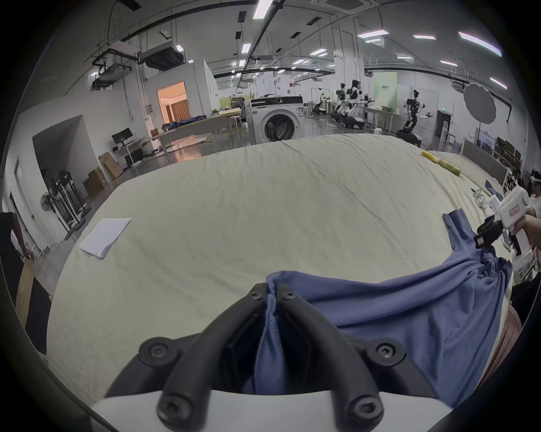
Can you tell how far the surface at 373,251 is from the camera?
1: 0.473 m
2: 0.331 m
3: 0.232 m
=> 3
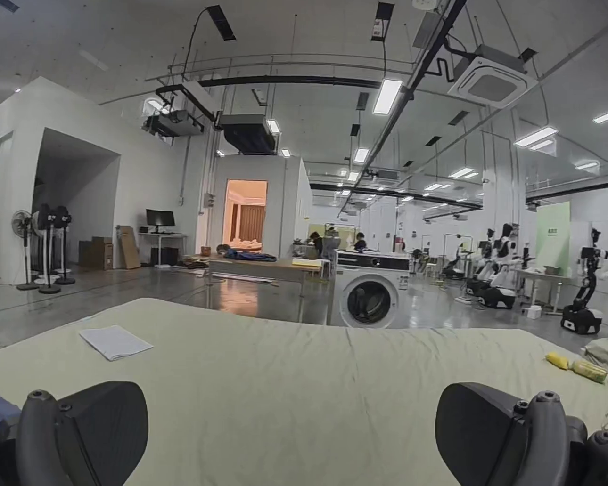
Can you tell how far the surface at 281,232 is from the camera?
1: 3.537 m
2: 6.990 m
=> 2
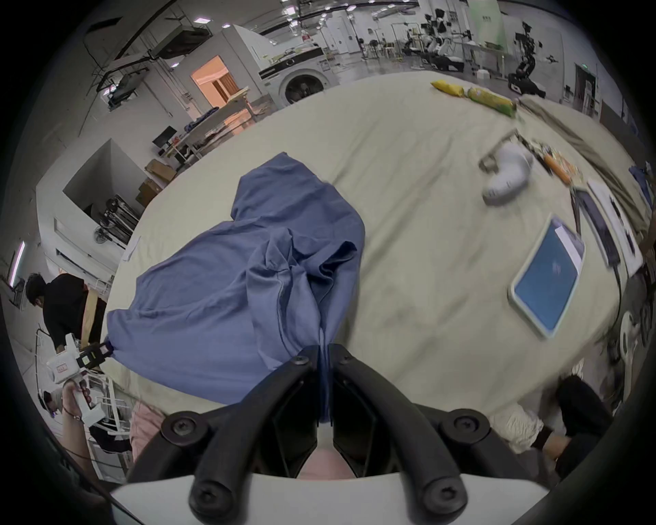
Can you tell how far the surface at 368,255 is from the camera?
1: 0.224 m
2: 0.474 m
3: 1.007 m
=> 1
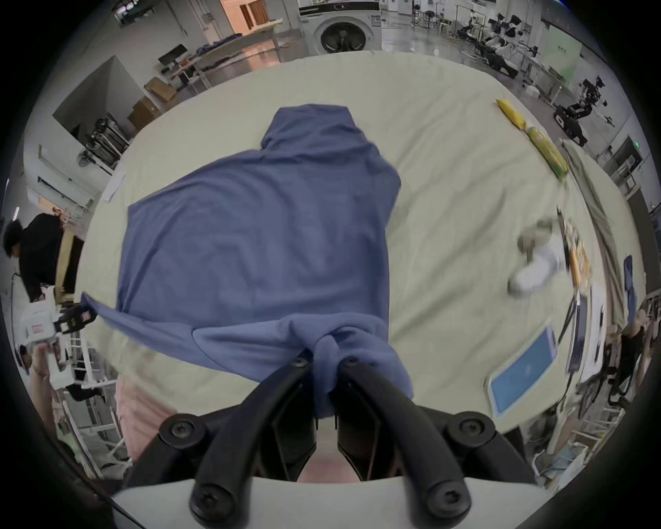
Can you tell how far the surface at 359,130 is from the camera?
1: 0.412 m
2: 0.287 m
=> 2
